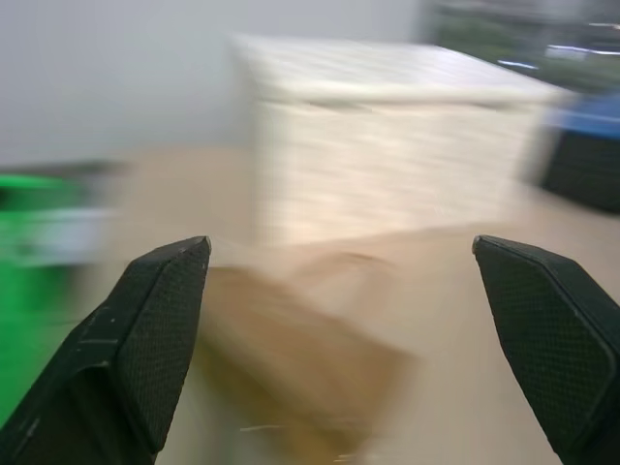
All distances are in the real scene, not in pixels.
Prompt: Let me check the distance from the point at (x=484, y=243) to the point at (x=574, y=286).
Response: 3.0 centimetres

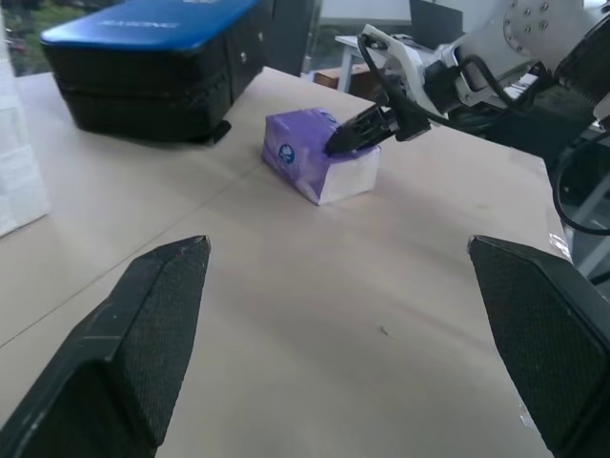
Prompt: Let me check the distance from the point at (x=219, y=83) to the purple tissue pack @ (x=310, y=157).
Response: 14.6 centimetres

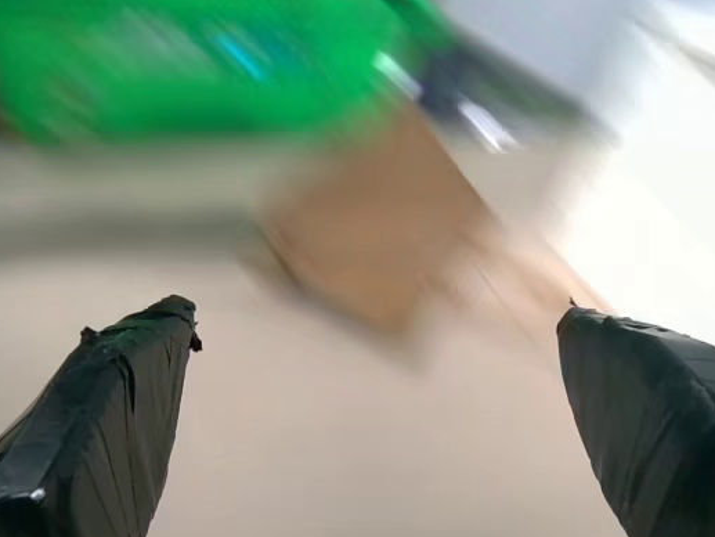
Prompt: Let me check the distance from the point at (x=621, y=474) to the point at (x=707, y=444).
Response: 1.9 centimetres

